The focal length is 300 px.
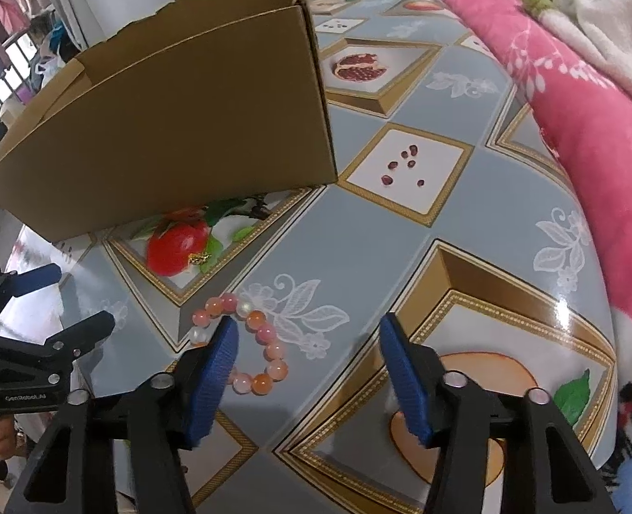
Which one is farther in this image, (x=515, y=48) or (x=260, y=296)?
(x=515, y=48)

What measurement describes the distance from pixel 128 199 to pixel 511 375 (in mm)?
244

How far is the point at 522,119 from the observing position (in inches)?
6.25

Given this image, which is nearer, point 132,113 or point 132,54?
point 132,113

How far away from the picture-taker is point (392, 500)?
9.6 centimetres

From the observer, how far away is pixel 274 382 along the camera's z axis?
0.435 ft

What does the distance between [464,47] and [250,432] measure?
13.68 inches

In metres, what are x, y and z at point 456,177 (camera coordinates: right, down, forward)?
(0.082, -0.046, 0.156)

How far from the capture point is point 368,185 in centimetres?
17.3

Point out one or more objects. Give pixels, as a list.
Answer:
- pink blanket (595, 133)

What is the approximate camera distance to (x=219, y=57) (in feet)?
0.319

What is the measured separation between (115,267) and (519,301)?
0.251 m

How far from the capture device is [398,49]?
23.9cm

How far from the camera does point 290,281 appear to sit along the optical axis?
0.510 ft

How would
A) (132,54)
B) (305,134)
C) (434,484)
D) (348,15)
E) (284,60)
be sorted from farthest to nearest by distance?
(348,15) → (132,54) → (305,134) → (284,60) → (434,484)

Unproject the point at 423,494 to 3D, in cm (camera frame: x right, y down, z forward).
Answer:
(4.7, 10.3, 9.4)

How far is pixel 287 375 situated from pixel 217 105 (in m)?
0.130

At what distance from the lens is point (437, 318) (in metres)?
0.128
